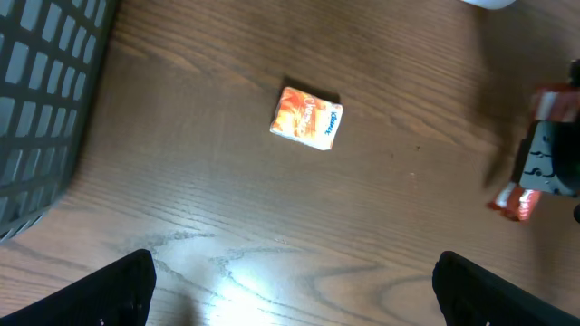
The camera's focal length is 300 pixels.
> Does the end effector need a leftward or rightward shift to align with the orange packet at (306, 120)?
Right
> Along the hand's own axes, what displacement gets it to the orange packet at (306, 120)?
Right by 1.6 cm, down by 3.1 cm and forward by 25.0 cm
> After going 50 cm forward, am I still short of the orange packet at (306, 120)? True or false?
False
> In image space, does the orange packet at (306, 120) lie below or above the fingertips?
Above
